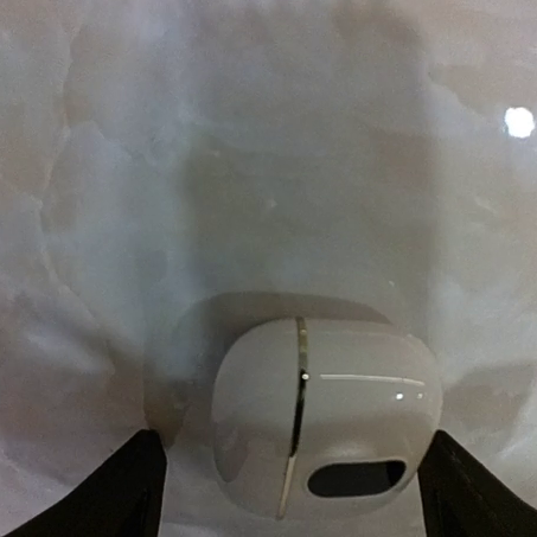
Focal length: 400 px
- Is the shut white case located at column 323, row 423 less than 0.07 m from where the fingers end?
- Yes
